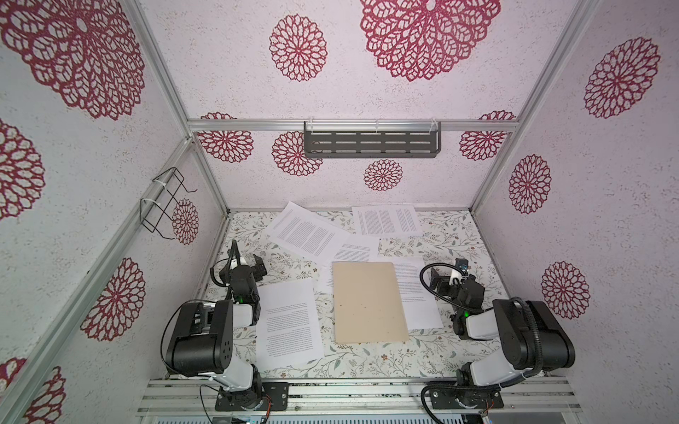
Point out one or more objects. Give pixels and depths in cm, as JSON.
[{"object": "white printed sheet", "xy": [395, 221], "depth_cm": 119.4}]
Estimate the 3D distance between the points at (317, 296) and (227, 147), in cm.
67.2
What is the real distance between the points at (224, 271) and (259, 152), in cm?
49.5
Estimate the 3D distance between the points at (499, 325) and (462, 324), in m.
0.206
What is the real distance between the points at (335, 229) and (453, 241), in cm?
51.0
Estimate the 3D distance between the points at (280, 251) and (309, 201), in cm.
29.9
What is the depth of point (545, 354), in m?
0.453
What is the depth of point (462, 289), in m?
0.739
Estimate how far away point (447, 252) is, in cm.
108.8
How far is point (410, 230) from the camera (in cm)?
116.7
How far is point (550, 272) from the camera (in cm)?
84.5
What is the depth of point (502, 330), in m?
0.514
